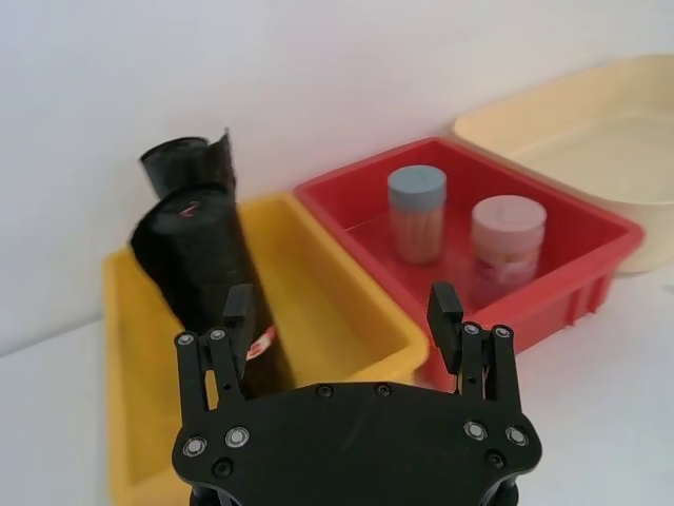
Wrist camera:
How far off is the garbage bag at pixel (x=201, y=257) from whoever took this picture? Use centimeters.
20.8 centimetres
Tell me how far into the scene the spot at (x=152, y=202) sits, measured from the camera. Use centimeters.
39.5 centimetres
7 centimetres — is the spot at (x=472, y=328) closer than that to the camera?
No
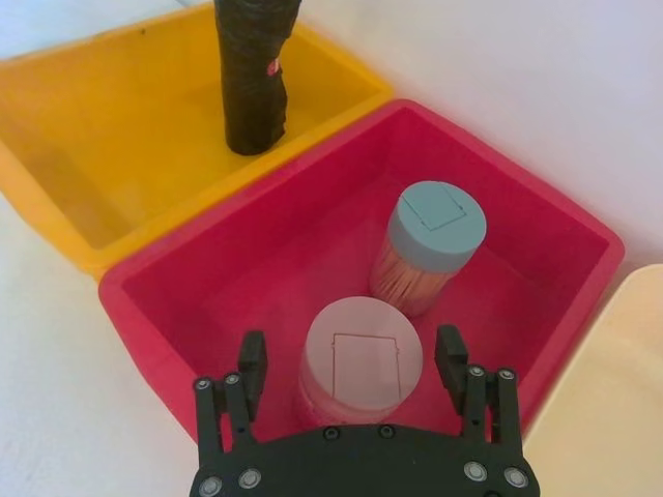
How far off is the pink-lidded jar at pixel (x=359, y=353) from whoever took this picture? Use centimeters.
17.3 centimetres
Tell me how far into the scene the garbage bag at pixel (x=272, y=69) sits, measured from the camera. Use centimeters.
27.9 centimetres
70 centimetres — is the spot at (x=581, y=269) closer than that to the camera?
Yes
